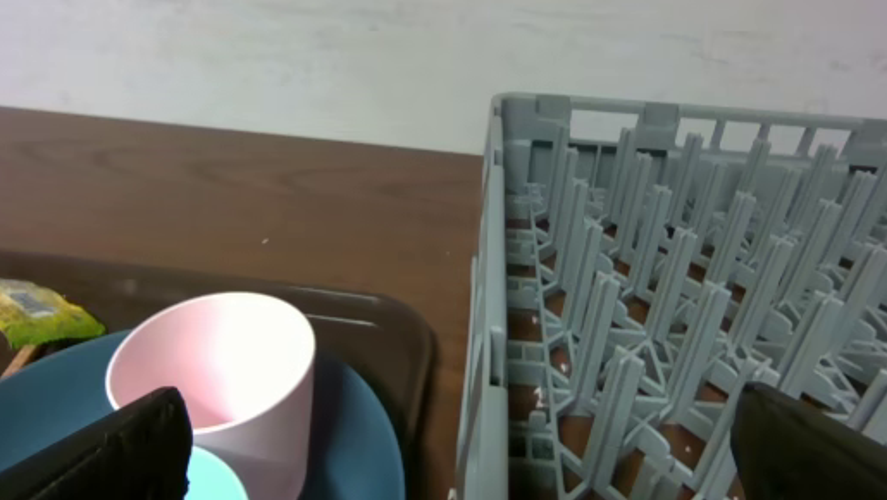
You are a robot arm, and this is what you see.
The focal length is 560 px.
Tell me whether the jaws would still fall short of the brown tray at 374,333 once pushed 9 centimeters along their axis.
Yes.
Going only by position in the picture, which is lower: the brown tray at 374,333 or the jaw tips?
The jaw tips.
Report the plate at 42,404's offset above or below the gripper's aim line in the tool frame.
Down 10.5 centimeters.
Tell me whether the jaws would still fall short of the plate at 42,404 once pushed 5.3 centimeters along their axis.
Yes.
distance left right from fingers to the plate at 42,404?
Left 18.4 centimeters.
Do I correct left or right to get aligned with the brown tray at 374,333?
Left.
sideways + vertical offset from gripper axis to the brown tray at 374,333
Left 4.8 centimeters and down 13.8 centimeters.
